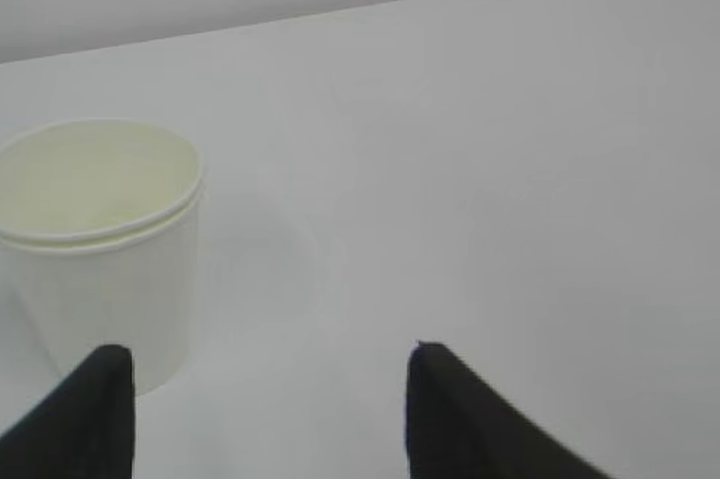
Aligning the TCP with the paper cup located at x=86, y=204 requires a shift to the left.
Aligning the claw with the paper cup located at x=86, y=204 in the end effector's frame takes 6.9 centimeters left and 2.3 centimeters down.
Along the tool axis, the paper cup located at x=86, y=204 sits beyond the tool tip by 15.3 centimeters.
